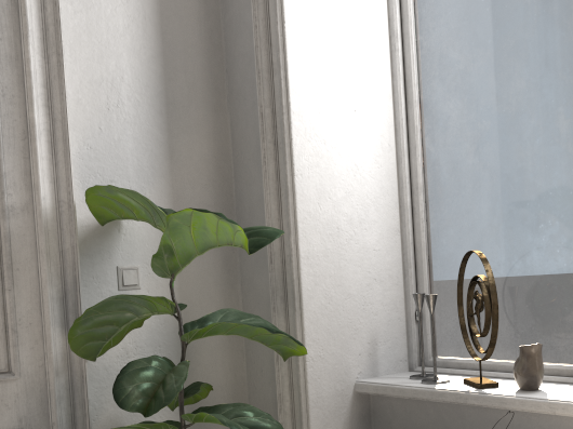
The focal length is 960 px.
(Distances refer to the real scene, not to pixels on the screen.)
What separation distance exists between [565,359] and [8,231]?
1.76 meters

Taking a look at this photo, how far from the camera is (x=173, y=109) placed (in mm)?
3353

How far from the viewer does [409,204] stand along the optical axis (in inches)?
134

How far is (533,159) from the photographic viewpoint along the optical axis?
9.83 ft

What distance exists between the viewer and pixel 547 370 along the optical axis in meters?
2.93

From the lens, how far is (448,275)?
331cm

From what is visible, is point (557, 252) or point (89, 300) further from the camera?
point (89, 300)

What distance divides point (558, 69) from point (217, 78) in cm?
120

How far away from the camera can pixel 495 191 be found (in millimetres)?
3125

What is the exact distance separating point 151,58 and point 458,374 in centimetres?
149

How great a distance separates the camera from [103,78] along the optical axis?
321 cm

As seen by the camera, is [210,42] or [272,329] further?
[210,42]

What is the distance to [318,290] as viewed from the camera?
3.20 m

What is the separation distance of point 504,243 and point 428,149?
48 centimetres

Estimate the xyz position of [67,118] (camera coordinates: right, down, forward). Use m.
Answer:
(-0.67, -0.29, 3.08)

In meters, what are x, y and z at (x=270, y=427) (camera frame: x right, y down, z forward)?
(-0.05, 0.63, 2.80)

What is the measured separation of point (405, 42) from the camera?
3.44 metres

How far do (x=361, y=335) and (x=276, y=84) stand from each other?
0.89m

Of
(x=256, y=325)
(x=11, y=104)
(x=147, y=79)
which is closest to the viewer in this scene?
(x=256, y=325)

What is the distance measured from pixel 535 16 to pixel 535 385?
1.14 meters

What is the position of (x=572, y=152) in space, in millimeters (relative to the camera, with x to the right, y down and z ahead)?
(867, -189, 2872)

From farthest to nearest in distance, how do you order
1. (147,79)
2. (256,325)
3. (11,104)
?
(147,79) → (11,104) → (256,325)

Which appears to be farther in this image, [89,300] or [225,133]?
[225,133]
